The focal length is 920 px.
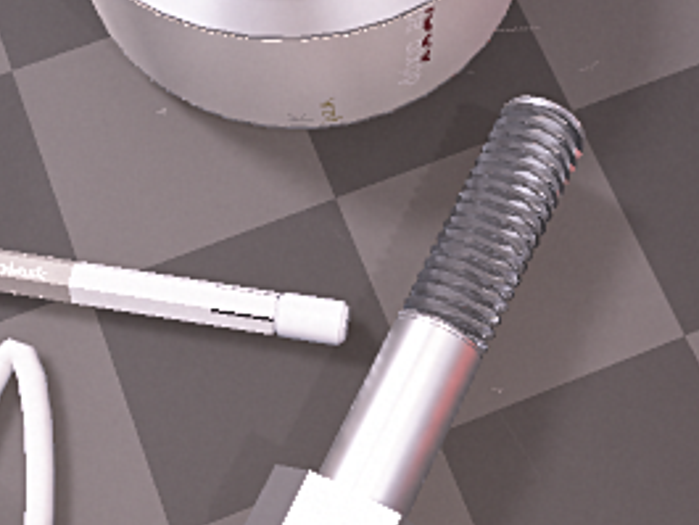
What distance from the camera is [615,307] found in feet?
0.534

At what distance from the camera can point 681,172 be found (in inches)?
6.78

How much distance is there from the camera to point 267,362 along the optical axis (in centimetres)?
16.1

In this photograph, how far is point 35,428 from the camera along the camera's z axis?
0.153 m

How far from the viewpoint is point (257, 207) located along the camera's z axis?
0.173 metres

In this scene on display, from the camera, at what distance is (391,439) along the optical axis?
13.5 centimetres

